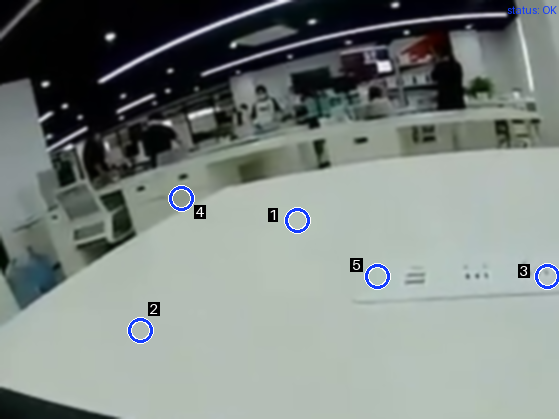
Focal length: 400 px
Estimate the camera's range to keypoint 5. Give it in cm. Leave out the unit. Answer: 26.8
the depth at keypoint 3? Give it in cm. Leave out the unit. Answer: 20.8
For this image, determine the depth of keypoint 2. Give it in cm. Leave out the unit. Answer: 27.5
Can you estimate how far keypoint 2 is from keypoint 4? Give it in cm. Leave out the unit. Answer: 229.8
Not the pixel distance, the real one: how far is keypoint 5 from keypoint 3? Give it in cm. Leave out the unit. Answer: 11.9
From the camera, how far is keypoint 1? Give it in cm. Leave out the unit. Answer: 47.0
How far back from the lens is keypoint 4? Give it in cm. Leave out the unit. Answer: 250.7
